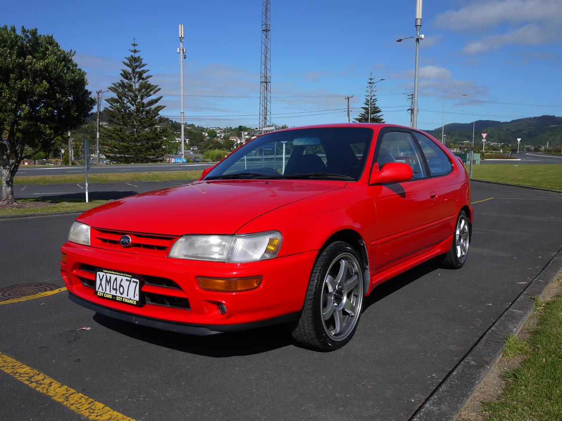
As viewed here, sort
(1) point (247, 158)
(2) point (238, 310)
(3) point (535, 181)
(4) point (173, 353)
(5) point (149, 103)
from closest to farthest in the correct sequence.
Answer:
(2) point (238, 310), (4) point (173, 353), (1) point (247, 158), (3) point (535, 181), (5) point (149, 103)

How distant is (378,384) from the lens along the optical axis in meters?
2.80

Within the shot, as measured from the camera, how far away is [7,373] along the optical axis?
2.94m

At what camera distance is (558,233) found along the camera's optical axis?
821 cm

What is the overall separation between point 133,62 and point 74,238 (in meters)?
62.3

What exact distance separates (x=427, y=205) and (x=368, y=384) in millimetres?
2230

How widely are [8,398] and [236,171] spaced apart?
8.10ft

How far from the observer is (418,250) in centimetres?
452

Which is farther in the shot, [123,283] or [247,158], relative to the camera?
[247,158]

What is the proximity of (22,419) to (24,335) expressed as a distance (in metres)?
1.30

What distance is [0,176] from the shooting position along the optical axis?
28.8 metres

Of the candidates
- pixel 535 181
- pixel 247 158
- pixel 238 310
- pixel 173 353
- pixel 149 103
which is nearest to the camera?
pixel 238 310

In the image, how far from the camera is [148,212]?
3170mm

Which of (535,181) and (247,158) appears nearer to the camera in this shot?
(247,158)

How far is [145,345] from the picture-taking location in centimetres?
338

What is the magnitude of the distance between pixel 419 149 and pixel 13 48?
1204 cm

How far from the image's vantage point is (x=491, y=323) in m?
3.81

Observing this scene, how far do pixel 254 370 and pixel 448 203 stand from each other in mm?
3035

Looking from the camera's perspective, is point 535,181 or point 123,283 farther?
point 535,181

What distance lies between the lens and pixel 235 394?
8.82ft

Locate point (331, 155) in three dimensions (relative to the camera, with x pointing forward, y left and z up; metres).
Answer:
(4.12, -0.43, 0.47)

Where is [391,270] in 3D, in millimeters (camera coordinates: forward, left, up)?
(4094, -938, -509)

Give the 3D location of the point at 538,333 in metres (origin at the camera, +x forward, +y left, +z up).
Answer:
(3.44, -1.84, -0.88)
